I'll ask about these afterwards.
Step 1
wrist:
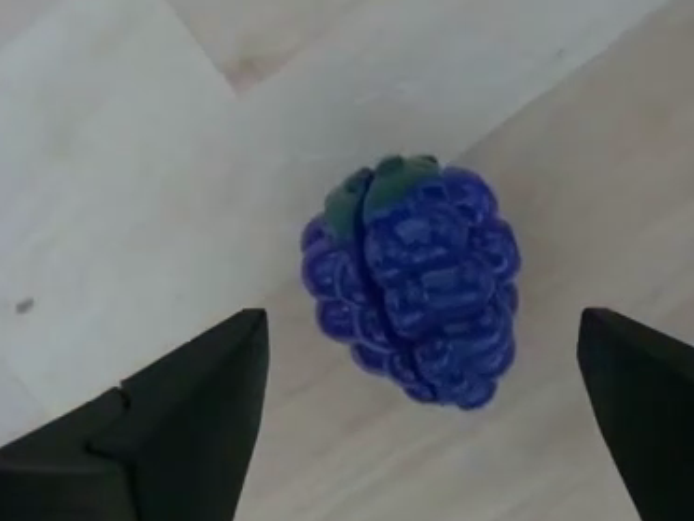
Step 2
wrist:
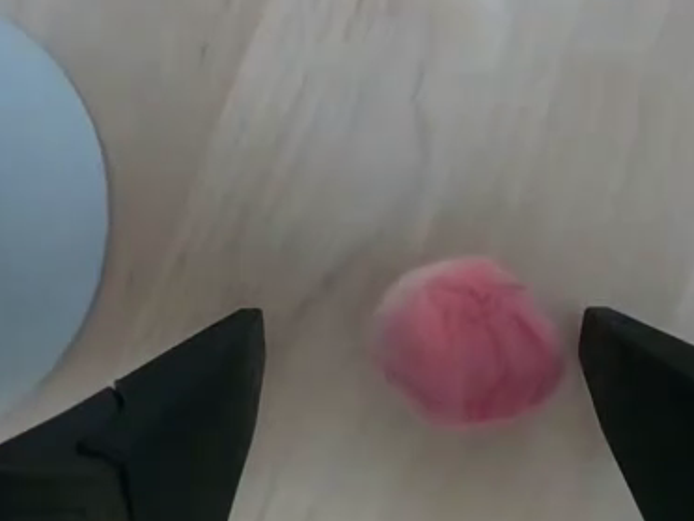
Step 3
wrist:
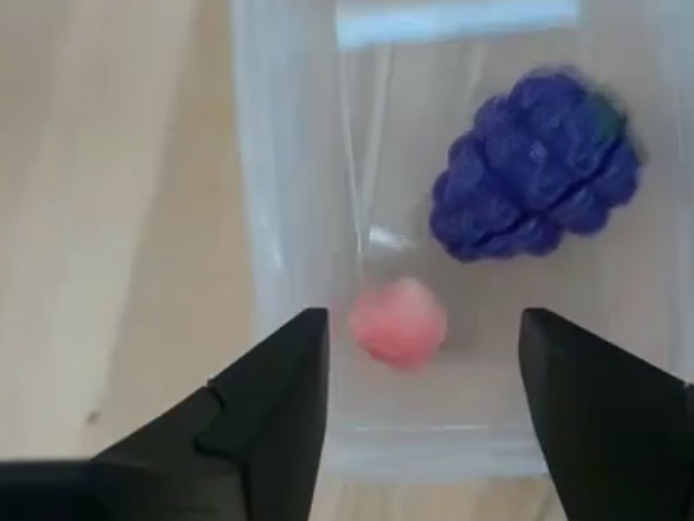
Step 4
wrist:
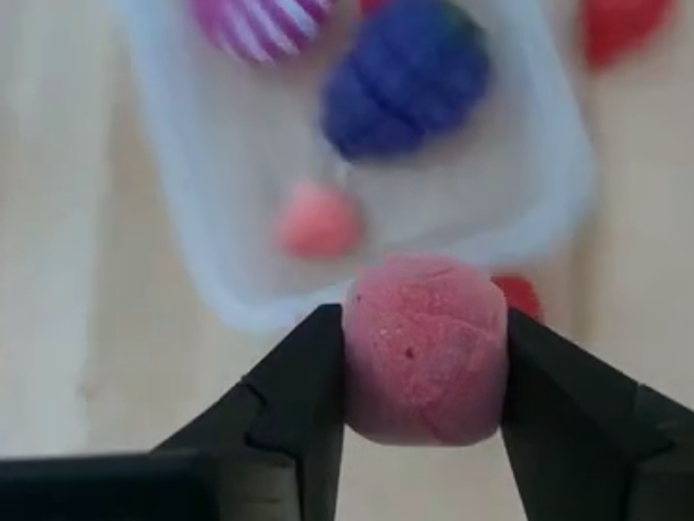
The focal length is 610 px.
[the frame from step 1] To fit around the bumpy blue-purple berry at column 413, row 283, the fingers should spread five centimetres.
